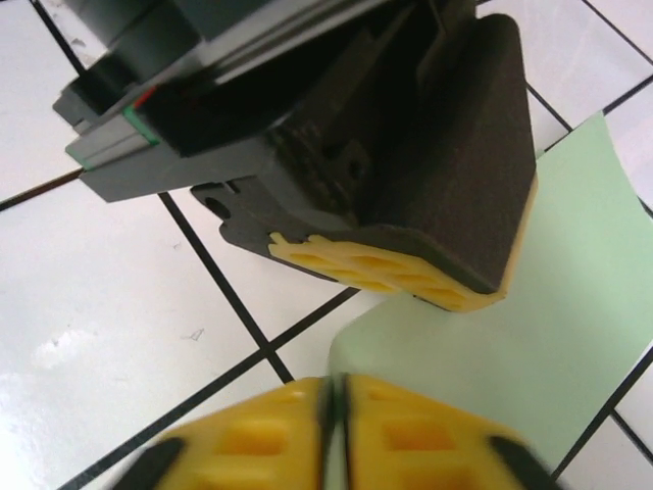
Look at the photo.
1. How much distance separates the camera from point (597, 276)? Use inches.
That's 7.4 in.
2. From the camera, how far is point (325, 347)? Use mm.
Looks like 152 mm.
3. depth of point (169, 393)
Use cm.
Around 13.6 cm.
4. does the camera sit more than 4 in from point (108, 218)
yes
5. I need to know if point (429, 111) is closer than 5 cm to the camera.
no
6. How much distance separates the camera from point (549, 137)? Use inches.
Maybe 8.5 in.
